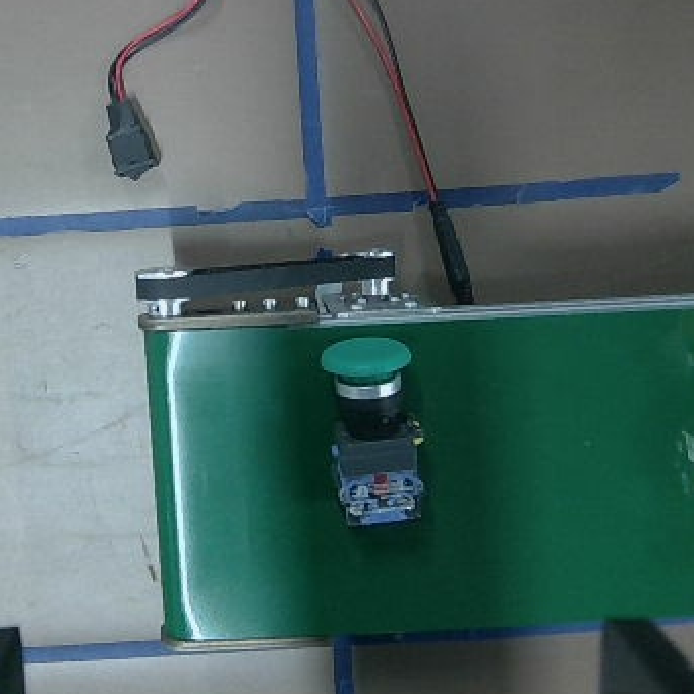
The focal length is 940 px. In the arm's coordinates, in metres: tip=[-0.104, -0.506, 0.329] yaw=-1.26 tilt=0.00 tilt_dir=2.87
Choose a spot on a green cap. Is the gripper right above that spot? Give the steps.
Green cap: at (363, 361)
Where the gripper would land: (263, 364)
Error right in the image: about 0.043 m
Error up in the image: about 0.003 m
Image right, in the arm's axes = (cos(yaw), sin(yaw)) = (cos(-1.26), sin(-1.26)) = (0.306, -0.952)
Image up, in the arm's axes = (-sin(yaw), cos(yaw)) = (0.952, 0.306)
Move = error right * image right + error up * image up = 0.043 * (0.306, -0.952) + 0.003 * (0.952, 0.306) = (0.016, -0.040) m
Target = tip + move = (-0.104, -0.506) + (0.016, -0.040) = (-0.088, -0.546) m
Length of the move = sqrt(0.016^2 + (-0.040)^2) = 0.043 m
Lined up (within 0.02 m)? 0.043 >= 0.02, so no
